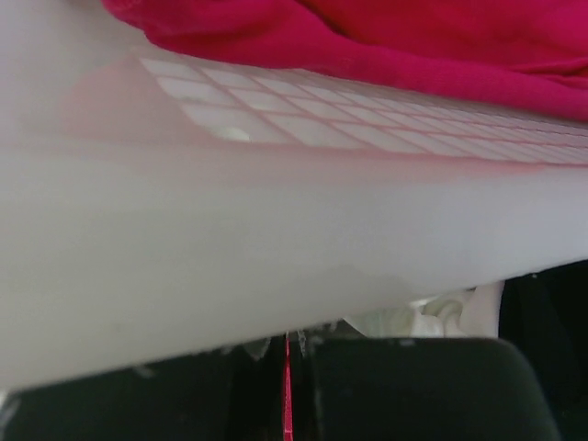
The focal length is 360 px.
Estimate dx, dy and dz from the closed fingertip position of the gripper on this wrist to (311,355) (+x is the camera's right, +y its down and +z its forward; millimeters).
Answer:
(4, -7, -114)

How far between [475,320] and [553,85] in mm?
86

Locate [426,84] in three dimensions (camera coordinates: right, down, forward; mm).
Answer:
(37, -38, 99)

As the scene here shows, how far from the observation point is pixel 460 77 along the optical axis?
4.04 inches

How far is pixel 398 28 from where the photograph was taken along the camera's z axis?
12.0 cm

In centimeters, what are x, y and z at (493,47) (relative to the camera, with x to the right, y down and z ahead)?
(8.1, -7.0, 14.3)

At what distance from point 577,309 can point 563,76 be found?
3.35 inches

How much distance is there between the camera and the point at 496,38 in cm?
14.3

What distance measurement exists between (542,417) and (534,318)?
3.66 inches

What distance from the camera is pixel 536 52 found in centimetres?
14.8

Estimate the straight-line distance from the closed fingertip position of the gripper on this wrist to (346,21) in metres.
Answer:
0.093

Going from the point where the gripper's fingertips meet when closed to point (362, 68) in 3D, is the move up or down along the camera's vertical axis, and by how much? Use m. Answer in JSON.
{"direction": "up", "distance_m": 0.059}

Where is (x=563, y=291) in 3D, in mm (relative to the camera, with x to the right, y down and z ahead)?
(83, 21, 108)

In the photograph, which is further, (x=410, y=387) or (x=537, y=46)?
(x=537, y=46)

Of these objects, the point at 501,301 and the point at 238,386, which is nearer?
the point at 238,386

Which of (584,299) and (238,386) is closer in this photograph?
(238,386)

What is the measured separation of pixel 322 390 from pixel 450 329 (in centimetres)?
9.9

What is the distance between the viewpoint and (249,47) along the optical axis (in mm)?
76

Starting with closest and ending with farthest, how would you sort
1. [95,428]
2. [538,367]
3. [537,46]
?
[95,428], [538,367], [537,46]

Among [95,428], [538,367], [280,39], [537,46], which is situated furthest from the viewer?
[537,46]

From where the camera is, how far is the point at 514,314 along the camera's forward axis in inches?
4.34

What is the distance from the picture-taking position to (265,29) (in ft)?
0.243

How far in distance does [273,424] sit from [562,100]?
141 millimetres

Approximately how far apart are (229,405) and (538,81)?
0.458 feet

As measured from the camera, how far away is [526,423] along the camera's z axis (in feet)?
0.096

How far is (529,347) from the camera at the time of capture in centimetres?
10.3
